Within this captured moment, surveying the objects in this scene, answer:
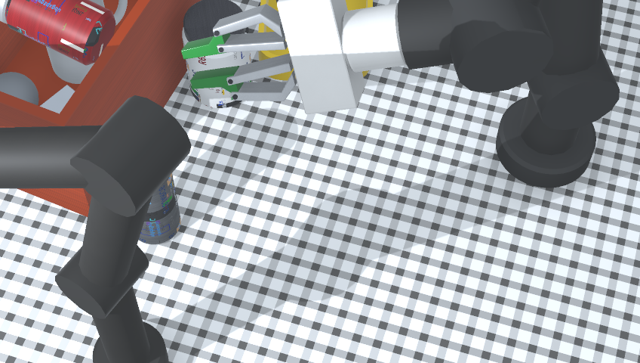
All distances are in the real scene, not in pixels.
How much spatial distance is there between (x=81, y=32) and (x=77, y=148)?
1.477 ft

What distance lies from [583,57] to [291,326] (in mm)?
386

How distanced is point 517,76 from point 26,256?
554mm

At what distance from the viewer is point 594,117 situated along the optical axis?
3.752ft

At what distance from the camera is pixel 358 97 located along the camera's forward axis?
97.9 centimetres

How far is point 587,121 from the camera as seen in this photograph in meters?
1.147

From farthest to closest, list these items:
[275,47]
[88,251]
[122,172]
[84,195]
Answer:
[84,195]
[275,47]
[88,251]
[122,172]

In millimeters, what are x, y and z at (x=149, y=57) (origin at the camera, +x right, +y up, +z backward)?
(-178, 129, -1199)

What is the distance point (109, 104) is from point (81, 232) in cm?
14.6

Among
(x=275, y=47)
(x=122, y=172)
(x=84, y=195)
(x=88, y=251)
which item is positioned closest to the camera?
(x=122, y=172)

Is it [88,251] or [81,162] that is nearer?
[81,162]

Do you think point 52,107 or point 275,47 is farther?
point 52,107

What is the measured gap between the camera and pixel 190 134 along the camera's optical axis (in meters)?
1.268

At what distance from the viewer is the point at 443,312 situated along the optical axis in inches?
45.39

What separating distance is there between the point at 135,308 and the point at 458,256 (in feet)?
1.175

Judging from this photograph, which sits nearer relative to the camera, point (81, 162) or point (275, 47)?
point (81, 162)

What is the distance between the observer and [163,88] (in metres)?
1.266

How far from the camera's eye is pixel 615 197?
4.025 feet

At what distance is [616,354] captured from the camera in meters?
1.130

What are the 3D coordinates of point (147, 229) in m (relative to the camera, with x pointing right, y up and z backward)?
(-0.175, -0.049, -1.162)

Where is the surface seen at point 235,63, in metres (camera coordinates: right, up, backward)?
(-0.090, 0.126, -1.224)

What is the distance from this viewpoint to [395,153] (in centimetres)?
125.6

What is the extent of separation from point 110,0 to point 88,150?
69.3 centimetres
